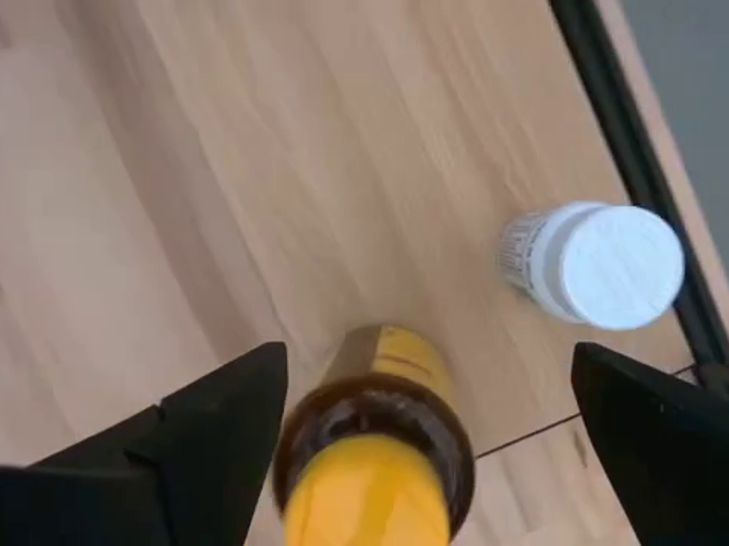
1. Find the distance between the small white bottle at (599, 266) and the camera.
~16.2 centimeters
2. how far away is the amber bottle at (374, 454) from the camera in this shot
~12.2 centimeters
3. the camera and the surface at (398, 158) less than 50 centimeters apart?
yes
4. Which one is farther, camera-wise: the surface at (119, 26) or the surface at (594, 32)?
the surface at (119, 26)
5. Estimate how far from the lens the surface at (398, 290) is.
~26.2 centimeters
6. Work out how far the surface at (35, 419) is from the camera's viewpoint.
~33.5 centimeters
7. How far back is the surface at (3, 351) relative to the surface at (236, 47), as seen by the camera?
~7.3 centimeters
